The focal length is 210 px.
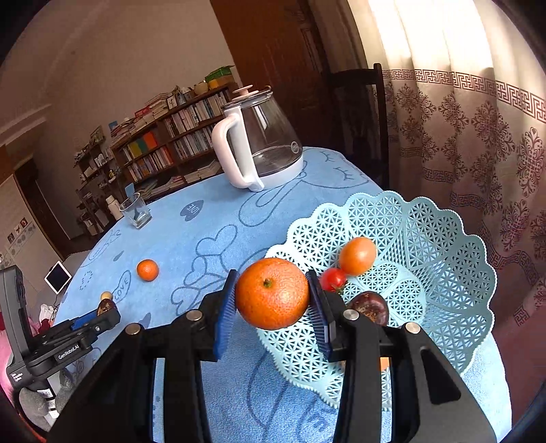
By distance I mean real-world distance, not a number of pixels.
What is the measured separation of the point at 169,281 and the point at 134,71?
246.0 cm

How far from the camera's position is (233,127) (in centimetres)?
33.5

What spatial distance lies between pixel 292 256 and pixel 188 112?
6.443 ft

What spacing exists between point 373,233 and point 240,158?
262mm

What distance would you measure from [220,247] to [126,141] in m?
2.372

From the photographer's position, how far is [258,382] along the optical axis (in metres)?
0.149

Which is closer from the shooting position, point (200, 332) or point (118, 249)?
point (200, 332)

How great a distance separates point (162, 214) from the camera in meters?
0.489

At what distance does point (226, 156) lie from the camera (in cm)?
33.2

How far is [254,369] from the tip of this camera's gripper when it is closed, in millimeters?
106

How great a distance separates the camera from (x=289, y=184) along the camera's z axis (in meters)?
0.404

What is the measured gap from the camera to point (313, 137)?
1.864 m

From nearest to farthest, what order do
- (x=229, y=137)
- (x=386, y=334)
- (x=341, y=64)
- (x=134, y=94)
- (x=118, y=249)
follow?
1. (x=386, y=334)
2. (x=229, y=137)
3. (x=118, y=249)
4. (x=341, y=64)
5. (x=134, y=94)

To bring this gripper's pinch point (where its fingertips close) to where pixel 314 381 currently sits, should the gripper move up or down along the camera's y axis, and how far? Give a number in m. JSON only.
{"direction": "down", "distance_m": 0.070}

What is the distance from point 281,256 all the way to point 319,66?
1.937m

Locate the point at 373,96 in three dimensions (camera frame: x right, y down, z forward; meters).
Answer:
(0.550, -0.677, 0.873)

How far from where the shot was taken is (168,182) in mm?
2161

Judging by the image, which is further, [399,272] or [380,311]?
[399,272]

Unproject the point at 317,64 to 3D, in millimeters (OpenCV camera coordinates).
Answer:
(414, -1406, 1440)

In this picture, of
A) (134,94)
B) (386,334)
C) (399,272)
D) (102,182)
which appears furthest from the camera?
(102,182)

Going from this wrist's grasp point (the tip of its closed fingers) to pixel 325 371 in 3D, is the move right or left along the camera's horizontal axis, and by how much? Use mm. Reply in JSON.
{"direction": "right", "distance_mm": 39}

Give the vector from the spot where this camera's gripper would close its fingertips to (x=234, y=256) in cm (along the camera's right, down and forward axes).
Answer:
(-5.1, 1.1, 16.0)

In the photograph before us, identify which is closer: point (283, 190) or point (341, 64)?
point (283, 190)

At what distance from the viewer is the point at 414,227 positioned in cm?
19.4

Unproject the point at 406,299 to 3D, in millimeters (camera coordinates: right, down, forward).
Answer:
(132, 74, 164)

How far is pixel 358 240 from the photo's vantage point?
0.200 meters

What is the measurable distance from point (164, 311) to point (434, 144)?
928 mm
